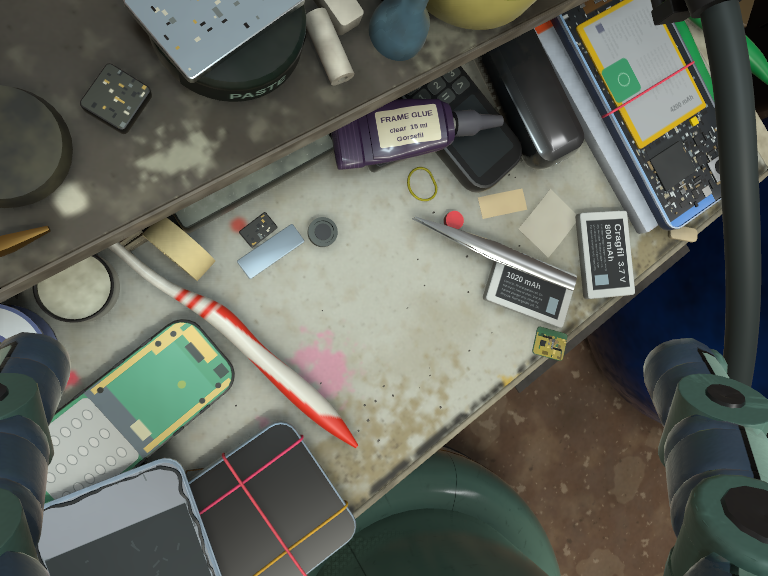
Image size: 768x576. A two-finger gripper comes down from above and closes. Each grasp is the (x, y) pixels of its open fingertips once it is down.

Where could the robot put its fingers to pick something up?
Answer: [[475, 317], [502, 228]]

